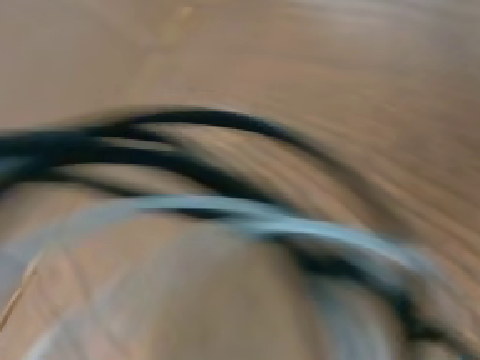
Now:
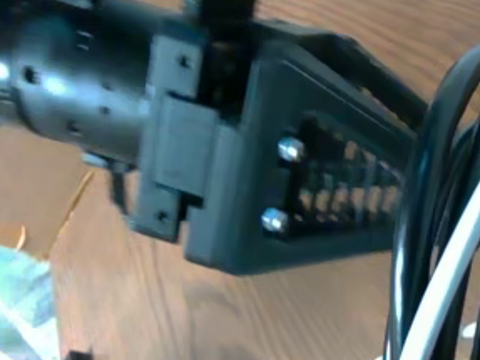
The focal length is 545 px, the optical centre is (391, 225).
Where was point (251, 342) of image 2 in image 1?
out of view
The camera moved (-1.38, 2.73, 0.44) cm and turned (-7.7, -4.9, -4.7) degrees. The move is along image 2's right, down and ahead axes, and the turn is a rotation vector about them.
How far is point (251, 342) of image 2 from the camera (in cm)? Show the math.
Same point in image 1: out of view, so can't triangulate
Depth by eye ≈ 40.7 cm
